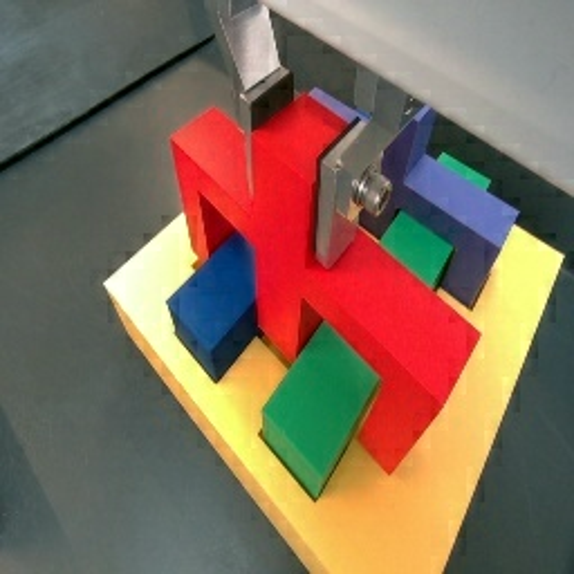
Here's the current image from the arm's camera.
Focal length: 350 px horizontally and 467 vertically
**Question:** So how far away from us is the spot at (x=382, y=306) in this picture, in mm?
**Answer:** roughly 137 millimetres

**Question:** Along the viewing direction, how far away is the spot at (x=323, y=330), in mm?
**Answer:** roughly 187 millimetres

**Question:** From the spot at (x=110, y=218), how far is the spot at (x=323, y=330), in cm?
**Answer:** roughly 24.7 centimetres

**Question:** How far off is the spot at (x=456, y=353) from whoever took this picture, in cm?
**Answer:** roughly 12.8 centimetres

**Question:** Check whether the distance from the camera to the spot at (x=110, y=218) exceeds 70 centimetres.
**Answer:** no

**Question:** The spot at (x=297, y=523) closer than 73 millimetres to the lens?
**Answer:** no

